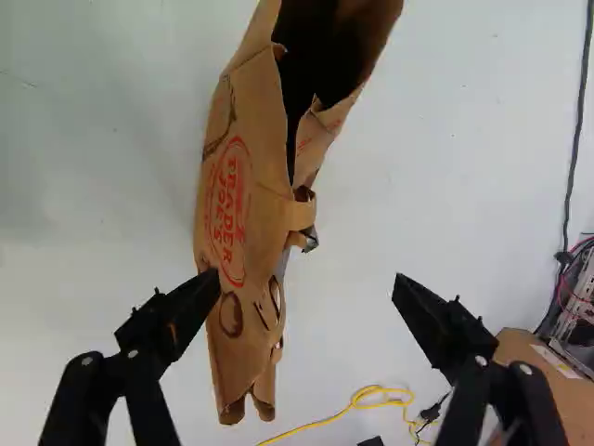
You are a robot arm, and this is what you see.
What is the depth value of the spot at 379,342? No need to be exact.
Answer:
757 mm
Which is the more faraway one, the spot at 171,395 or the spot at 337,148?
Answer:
The spot at 171,395
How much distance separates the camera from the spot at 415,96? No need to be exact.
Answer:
430 mm
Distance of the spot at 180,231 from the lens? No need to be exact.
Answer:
464 mm
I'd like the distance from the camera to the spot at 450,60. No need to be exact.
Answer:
413 mm
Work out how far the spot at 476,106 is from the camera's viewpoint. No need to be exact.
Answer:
463 mm
